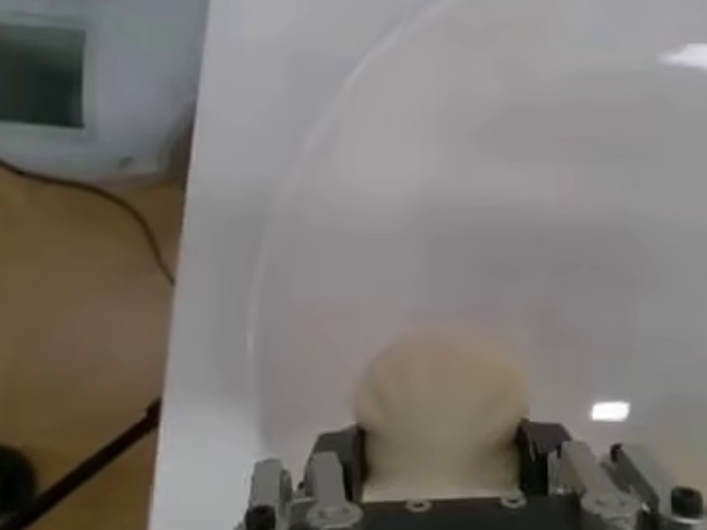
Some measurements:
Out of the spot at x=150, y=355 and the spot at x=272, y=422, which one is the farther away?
Looks like the spot at x=150, y=355.

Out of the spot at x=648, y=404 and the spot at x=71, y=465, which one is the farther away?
Looks like the spot at x=71, y=465.

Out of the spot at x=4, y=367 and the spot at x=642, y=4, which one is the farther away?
Looks like the spot at x=4, y=367.

